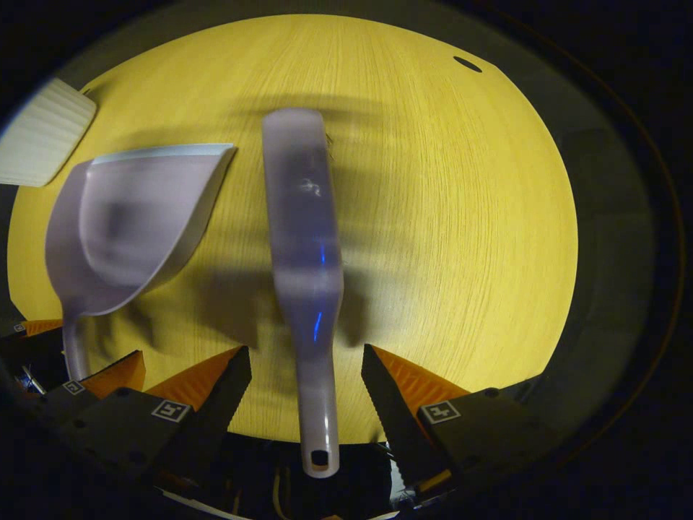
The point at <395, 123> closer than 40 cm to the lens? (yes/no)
Yes
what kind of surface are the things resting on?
they're on a yellowish tabletop with a wood grain look.
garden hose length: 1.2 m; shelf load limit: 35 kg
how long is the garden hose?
1.2 m
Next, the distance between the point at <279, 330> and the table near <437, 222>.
Somewhere around 14.1 cm.
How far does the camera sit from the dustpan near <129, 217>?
Its depth is about 12.5 cm.
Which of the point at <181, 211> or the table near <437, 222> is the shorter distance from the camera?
The point at <181, 211>.
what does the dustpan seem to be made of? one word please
plastic
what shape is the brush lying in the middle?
it's long and narrow, with a wider head that tapers into a slim handle.
